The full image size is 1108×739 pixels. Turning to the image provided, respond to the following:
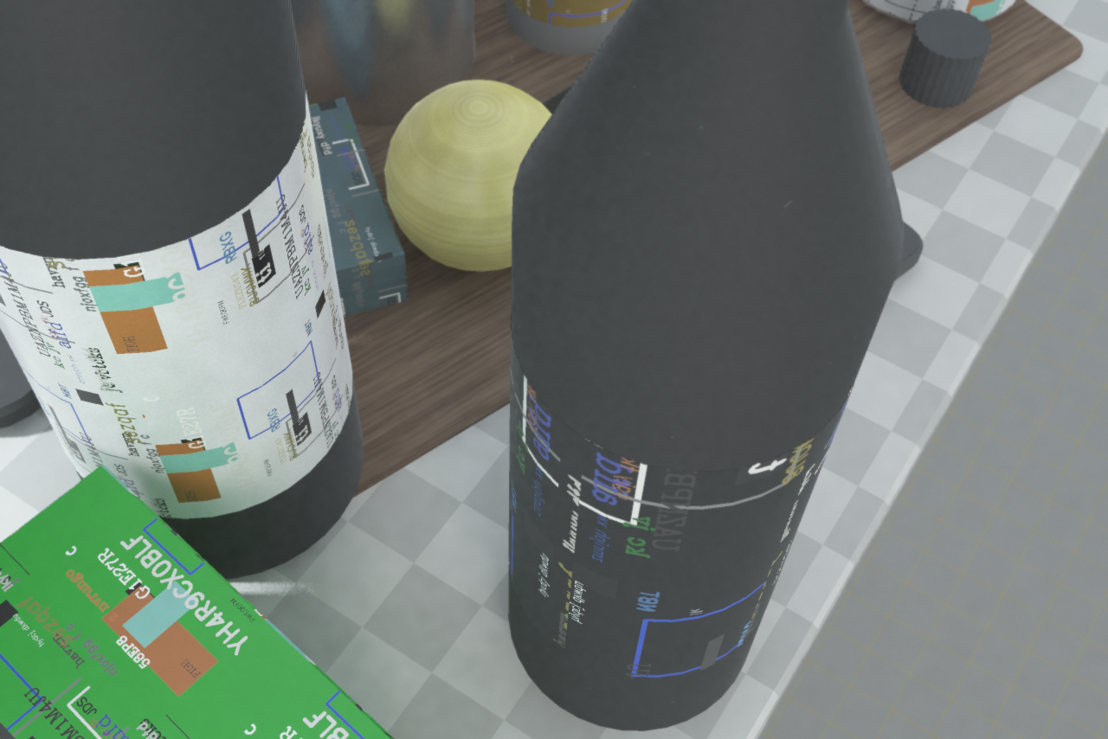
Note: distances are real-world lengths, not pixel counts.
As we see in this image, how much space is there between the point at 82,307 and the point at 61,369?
0.031 meters

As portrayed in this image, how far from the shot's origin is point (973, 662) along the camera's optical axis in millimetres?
1079

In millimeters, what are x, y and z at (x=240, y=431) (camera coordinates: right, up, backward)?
(-83, -16, -344)

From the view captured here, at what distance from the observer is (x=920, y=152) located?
522 mm

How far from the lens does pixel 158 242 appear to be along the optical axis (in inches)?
10.98

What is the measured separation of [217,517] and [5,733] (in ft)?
0.298

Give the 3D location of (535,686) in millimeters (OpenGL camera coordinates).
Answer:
(-6, -95, -390)

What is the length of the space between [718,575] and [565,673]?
0.080 metres

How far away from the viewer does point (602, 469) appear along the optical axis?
0.882 ft

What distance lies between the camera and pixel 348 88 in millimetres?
505

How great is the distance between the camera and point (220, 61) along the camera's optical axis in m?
0.256

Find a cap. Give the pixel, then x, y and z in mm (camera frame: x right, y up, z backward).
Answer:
(944, 58), at (155, 123, -516)

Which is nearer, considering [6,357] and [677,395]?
[677,395]

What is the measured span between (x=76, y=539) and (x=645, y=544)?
0.476 feet

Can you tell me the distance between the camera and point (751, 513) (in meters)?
0.281

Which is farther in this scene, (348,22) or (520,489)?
(348,22)

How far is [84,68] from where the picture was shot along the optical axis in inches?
9.35

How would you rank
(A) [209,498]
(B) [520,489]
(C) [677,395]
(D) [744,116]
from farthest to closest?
(A) [209,498] > (B) [520,489] > (C) [677,395] > (D) [744,116]
